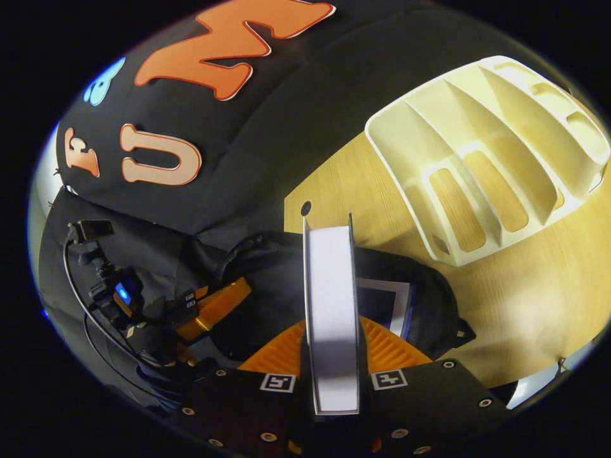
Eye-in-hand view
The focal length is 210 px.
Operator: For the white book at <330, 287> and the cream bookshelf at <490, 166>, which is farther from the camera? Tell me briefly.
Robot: the cream bookshelf
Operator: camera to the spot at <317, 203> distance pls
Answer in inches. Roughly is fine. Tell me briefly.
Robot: Maybe 26 inches.
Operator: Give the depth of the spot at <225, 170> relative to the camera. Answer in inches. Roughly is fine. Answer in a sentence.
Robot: The depth is 25 inches.
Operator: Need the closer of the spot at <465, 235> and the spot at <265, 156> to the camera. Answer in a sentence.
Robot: The spot at <465, 235> is nearer the lens.
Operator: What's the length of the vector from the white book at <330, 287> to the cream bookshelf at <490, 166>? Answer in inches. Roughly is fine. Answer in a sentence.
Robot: It's about 15 inches.
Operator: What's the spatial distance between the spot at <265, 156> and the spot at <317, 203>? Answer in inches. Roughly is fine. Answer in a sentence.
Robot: I get 9 inches.
